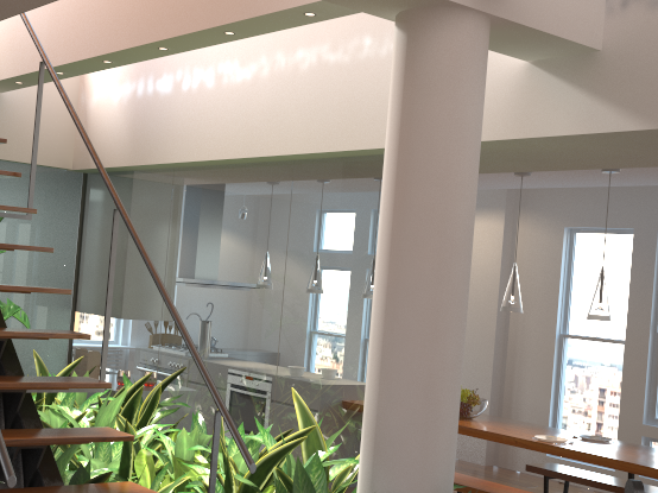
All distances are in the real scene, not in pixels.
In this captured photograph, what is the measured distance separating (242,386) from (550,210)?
5098 mm

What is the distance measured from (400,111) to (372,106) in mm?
1367

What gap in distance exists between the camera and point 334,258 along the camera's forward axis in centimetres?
527

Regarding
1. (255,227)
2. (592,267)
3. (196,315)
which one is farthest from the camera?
(592,267)

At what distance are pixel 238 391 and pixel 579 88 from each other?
2.67 m

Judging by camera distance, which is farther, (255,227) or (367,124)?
(255,227)

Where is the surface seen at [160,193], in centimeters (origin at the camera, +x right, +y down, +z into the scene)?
(-106, -34, 660)

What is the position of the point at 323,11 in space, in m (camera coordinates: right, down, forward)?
(-0.02, -0.94, 4.21)

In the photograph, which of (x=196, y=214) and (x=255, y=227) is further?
(x=196, y=214)

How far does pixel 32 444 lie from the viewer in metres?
3.55

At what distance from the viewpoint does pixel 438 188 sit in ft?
11.5

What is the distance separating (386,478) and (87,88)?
14.8 ft

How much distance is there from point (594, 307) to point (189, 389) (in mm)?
2654

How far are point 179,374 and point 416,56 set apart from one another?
3.27 meters

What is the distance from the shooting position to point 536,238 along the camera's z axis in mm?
10130

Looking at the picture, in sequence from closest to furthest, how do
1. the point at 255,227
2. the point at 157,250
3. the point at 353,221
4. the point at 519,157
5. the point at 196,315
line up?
the point at 519,157 → the point at 353,221 → the point at 255,227 → the point at 196,315 → the point at 157,250

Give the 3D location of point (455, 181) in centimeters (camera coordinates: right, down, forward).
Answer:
(42, -22, 353)

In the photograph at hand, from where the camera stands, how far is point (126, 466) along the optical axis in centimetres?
425

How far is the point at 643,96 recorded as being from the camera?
3.83 metres

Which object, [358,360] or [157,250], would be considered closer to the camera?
[358,360]

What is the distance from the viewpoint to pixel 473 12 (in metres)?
3.55

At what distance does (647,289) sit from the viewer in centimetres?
916

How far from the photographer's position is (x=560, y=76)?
13.5 feet
